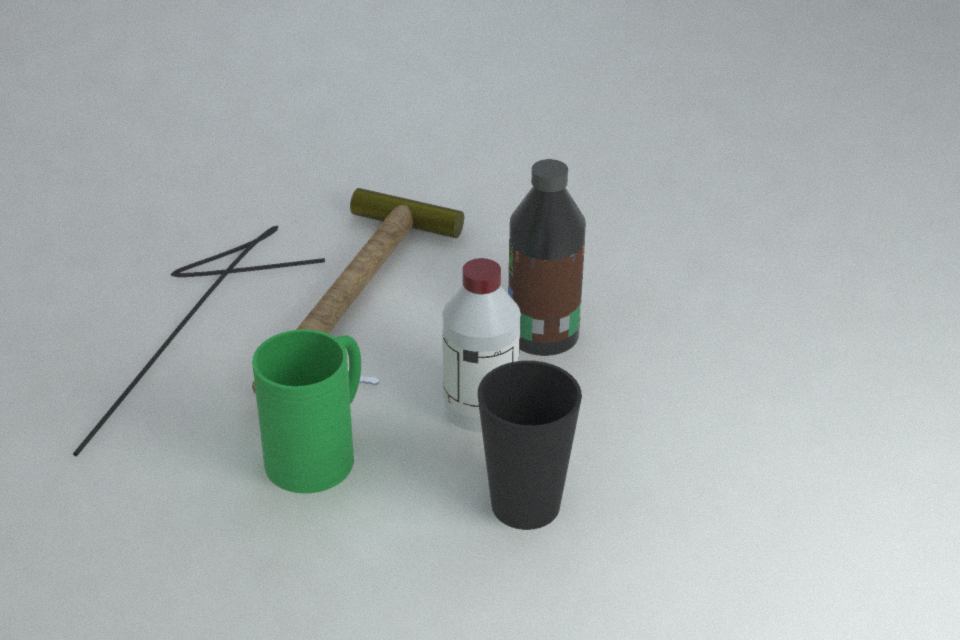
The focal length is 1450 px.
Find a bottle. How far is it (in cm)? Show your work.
Position in the image: (547, 262)
Endpoints: (509, 255), (583, 259)
Apparent size = √((583 - 509)² + (259 - 255)²) = 74 px
Real size ≈ 6.2 cm
Depth = focal length · real size / apparent size = 1450 · 6.2 / 74 = 121.5 cm
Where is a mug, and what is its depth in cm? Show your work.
Position in the image: (308, 413)
Endpoints: (306, 329), (306, 493)
Apparent size = 493 - 329 = 164 px
Real size ≈ 12.7 cm
Depth = focal length · real size / apparent size = 1450 · 12.7 / 164 = 112.3 cm
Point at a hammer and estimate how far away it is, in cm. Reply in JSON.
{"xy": [378, 248], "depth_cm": 135.1}
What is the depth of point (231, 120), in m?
1.584
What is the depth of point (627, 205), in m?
1.454
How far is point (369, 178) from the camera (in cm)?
149.2
